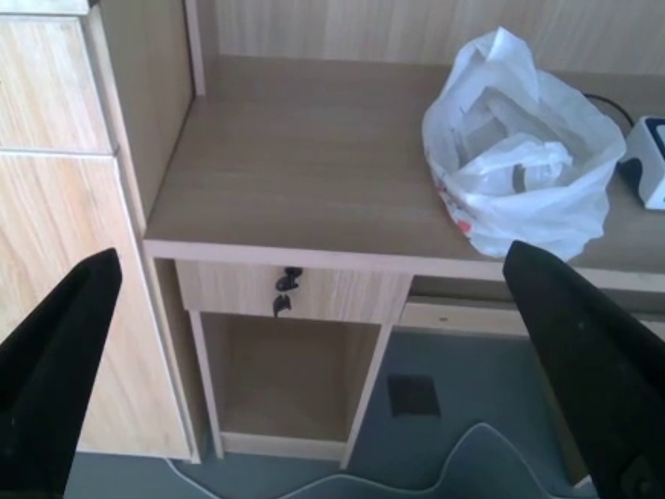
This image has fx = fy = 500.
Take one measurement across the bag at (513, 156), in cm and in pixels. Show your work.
True size ≈ 25.7 cm
Edges: (441, 92), (602, 236)
Size in pixels = √((602 − 441)² + (236 − 92)²) = 216 px
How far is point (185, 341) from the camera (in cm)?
74.5
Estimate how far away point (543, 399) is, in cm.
108.5
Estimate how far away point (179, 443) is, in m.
0.894
